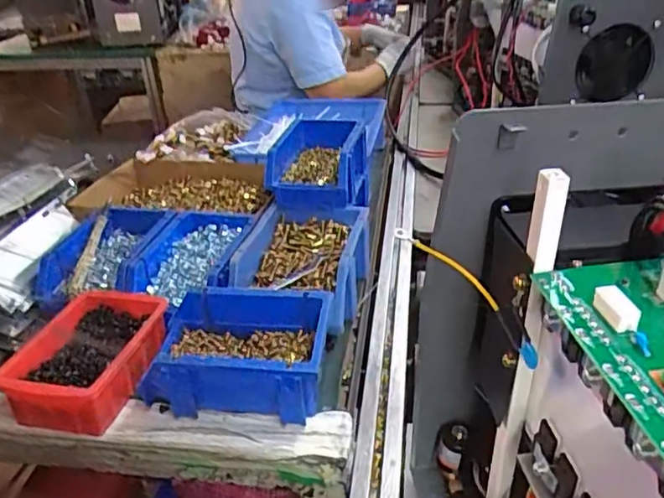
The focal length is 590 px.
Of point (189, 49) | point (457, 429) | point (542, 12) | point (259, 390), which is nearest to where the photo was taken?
point (457, 429)

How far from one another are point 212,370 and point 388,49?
3.817 ft

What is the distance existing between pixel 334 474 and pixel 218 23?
1.82 metres

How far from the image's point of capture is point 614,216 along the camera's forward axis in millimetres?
328

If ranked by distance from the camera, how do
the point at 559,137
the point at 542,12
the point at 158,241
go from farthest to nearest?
the point at 542,12, the point at 158,241, the point at 559,137

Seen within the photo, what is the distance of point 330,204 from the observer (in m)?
0.70

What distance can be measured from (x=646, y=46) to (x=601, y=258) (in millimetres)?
698

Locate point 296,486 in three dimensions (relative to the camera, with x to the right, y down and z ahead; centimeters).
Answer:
(-2.9, 19.6, 48.9)

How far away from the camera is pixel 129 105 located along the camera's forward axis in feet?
9.08

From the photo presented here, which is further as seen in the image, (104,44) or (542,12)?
(104,44)

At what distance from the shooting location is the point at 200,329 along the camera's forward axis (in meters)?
0.57

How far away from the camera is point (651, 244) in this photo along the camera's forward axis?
30.2 cm

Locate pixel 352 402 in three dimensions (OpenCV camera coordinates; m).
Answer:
(0.019, 0.145, 0.560)

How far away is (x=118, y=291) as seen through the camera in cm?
61.1

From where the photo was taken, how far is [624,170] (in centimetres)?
36.5

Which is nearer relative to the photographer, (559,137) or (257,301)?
(559,137)

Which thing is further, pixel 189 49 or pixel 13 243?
pixel 189 49

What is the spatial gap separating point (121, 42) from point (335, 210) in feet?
5.47

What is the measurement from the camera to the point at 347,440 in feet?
1.61

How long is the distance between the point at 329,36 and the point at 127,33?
1.00m

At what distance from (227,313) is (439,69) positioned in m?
1.00

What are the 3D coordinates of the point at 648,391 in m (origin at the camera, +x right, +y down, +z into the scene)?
(0.121, 0.055, 0.227)

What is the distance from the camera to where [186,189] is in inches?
33.50
